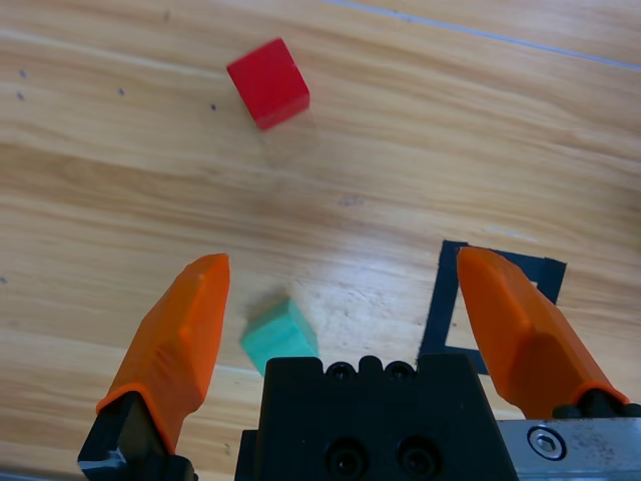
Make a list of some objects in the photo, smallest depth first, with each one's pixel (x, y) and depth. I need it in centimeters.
red cube: [272, 88]; 24.8 cm
green cube: [282, 331]; 26.7 cm

